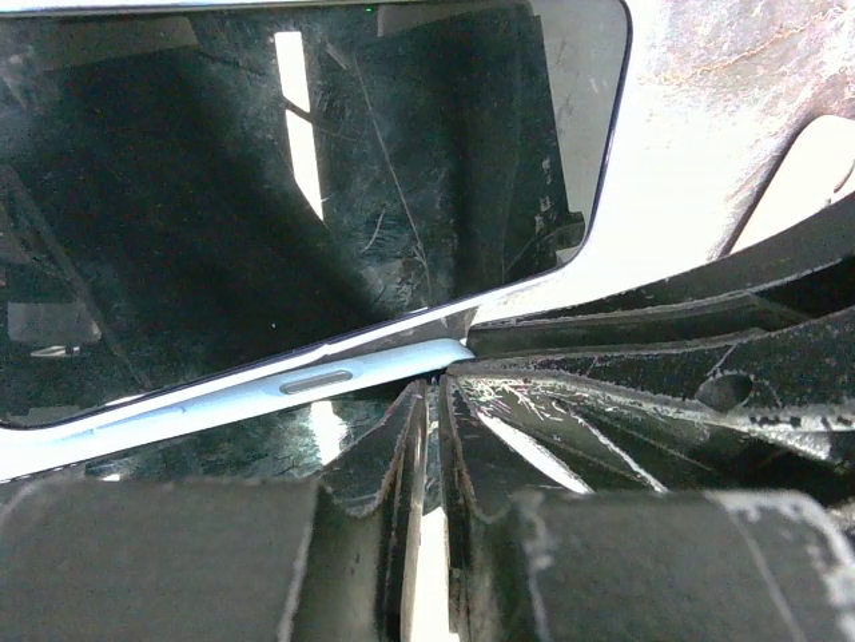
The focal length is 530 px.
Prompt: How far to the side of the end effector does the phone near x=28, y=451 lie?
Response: 3.2 in to the left

